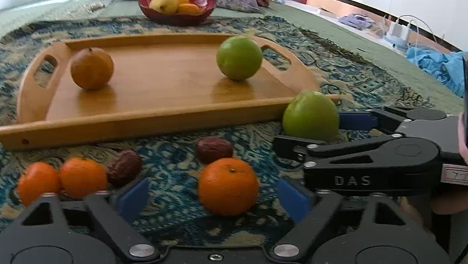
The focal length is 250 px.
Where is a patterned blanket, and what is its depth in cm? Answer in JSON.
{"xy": [167, 208], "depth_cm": 15.5}
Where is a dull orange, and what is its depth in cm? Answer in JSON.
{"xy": [92, 72], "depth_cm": 23.8}
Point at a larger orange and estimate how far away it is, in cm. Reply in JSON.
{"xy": [228, 187], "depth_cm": 14.9}
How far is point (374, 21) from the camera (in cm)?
103.1
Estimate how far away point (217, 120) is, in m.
0.23
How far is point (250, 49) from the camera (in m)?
0.29
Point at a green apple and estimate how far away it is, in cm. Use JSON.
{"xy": [239, 57], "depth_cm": 29.1}
